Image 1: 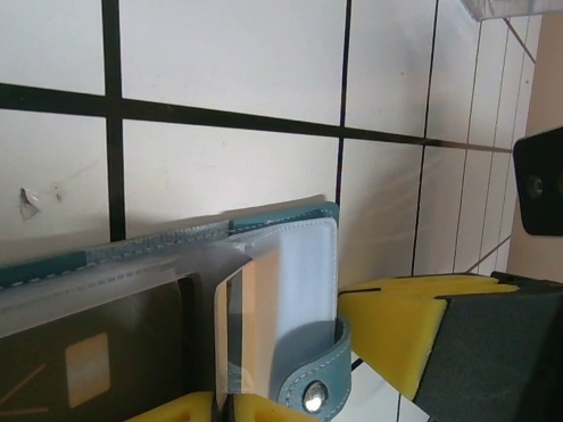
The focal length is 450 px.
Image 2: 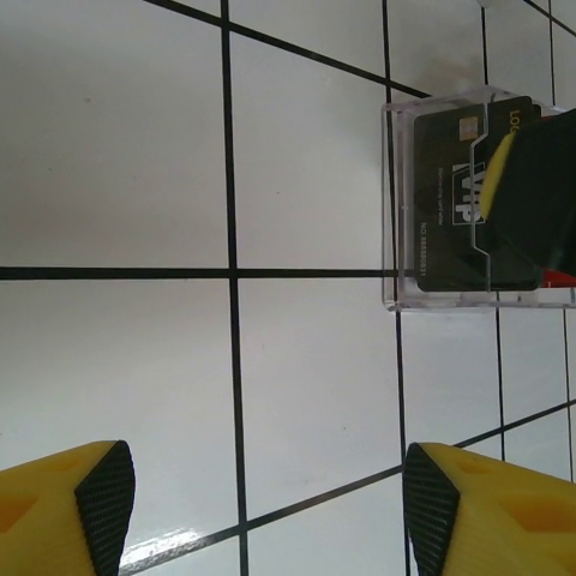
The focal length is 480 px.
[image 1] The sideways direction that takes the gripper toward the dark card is left.
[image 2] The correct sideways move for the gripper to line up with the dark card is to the right.
